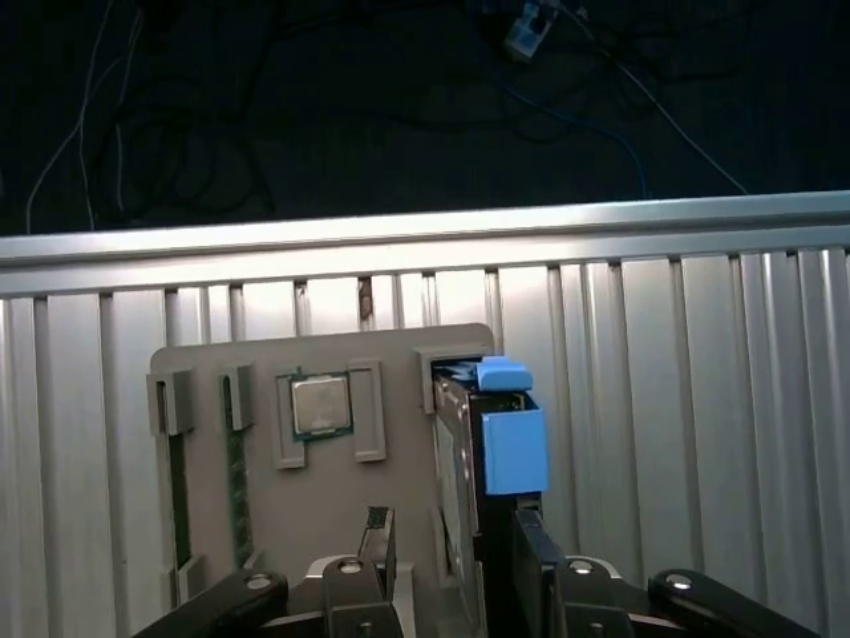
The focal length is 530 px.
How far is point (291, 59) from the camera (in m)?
1.15
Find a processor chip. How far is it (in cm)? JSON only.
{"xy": [320, 406], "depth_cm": 30.8}
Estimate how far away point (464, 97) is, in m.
1.17
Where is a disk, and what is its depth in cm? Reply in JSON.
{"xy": [511, 445], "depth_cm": 16.8}
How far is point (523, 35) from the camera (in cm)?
117.3
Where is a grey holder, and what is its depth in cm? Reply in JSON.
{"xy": [214, 366], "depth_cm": 31.5}
